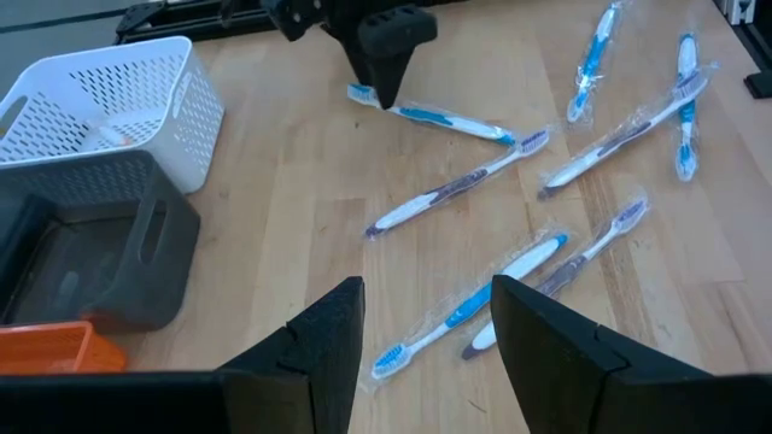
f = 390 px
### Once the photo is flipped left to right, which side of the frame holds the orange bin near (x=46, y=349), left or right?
right

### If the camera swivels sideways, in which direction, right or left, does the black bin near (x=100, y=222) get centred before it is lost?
left

